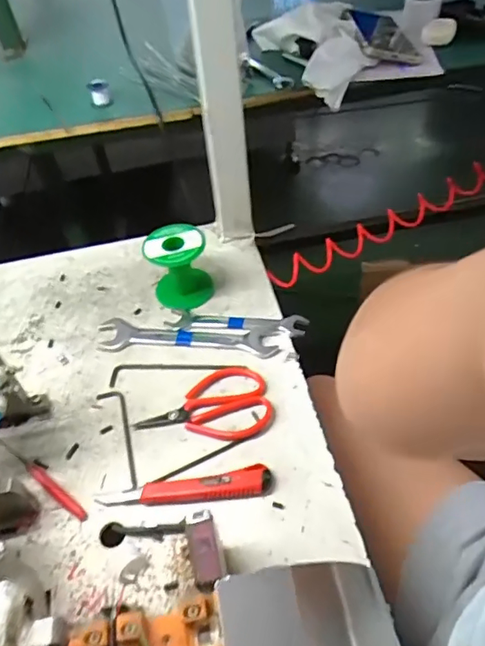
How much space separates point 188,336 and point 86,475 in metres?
0.18

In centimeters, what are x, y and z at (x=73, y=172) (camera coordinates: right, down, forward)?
(-59.0, -52.7, 180.6)

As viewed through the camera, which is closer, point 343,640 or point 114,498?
point 343,640

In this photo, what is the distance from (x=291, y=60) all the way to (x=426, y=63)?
175 mm

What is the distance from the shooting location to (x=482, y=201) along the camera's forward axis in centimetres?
159.9

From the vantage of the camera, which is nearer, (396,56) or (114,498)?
(114,498)

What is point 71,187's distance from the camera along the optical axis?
1896 millimetres

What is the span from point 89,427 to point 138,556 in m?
0.14

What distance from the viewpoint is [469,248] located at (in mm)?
1821

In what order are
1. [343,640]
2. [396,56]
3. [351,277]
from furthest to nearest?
[351,277] > [396,56] > [343,640]

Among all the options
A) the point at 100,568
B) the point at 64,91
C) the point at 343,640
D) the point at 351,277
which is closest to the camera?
the point at 343,640

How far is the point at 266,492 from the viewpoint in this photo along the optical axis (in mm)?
444

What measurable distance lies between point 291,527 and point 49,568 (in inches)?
7.83

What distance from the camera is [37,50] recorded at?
76.8 centimetres

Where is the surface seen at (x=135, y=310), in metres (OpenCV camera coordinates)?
(-0.125, -0.015, 0.602)

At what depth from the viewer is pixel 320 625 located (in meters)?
0.26

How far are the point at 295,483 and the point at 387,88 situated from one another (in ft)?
1.74

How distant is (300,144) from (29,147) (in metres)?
1.63

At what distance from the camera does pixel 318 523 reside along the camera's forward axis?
16.70 inches

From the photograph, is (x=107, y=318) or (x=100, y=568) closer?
(x=100, y=568)

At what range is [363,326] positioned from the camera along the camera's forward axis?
274mm

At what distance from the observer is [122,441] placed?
0.49m

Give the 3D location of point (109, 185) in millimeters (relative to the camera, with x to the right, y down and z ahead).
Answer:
(-477, -493, 1849)
